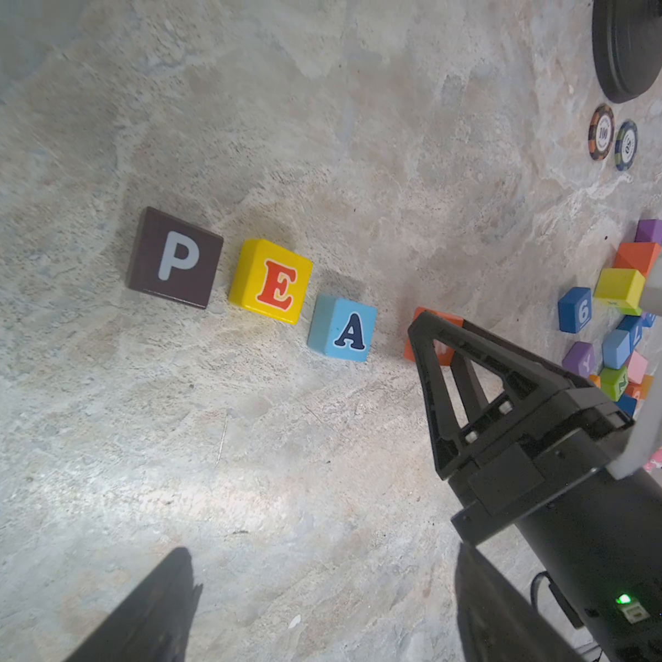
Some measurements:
- If one person said the plain pink block @ 638,364 is left of the cube @ 344,320 and another said the cube @ 344,320 is left of the plain pink block @ 638,364, which claim would be right, the second claim or the first claim?
- the second claim
- If something is placed just right of the cube @ 344,320 in the picture, is it on the side of the cube @ 344,320 that faces the plain pink block @ 638,364?
- yes
- If the camera may only move in a straight line, which of the cube @ 344,320 or the plain pink block @ 638,364 is the longer trip to bump?
- the plain pink block
